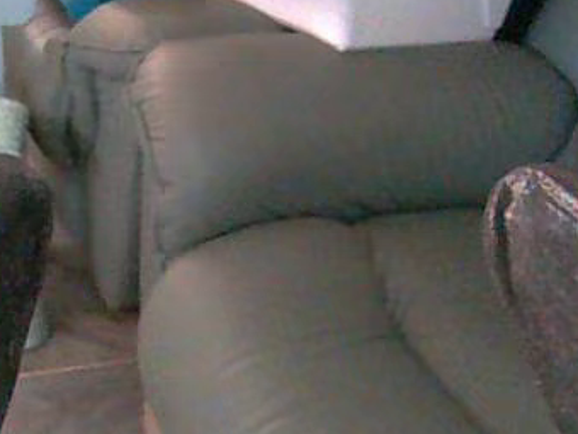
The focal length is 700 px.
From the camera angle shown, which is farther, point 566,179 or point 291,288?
point 291,288

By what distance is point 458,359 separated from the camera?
637 millimetres

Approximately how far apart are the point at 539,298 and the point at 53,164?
3.449 feet

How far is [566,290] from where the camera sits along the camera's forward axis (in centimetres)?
8.4

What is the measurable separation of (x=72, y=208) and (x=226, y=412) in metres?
0.624

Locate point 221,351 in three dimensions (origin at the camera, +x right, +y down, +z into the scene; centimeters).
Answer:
(-5.8, 11.4, 59.9)

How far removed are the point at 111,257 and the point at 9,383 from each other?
0.939 metres

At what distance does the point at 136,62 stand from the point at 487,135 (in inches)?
16.56

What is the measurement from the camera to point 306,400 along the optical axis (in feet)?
1.808

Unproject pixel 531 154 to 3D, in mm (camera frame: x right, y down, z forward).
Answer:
(293, -78, 859)

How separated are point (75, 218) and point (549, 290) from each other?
1079 mm

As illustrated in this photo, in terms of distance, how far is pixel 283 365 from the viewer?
0.573 m

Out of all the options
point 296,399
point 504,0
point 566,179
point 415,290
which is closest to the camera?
point 566,179

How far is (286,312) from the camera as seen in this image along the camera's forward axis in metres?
0.613

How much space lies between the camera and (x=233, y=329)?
0.607m

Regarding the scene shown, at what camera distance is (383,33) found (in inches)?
31.70

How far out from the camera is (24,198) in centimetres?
8.5

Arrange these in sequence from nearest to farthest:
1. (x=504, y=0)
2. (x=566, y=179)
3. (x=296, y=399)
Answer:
(x=566, y=179) < (x=296, y=399) < (x=504, y=0)

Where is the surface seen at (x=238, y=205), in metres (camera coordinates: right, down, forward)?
(-0.050, -0.012, 0.671)

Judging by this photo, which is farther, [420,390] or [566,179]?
[420,390]

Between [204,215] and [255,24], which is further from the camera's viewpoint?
[255,24]

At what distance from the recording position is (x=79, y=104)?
0.933 meters

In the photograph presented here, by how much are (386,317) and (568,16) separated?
20.73 inches
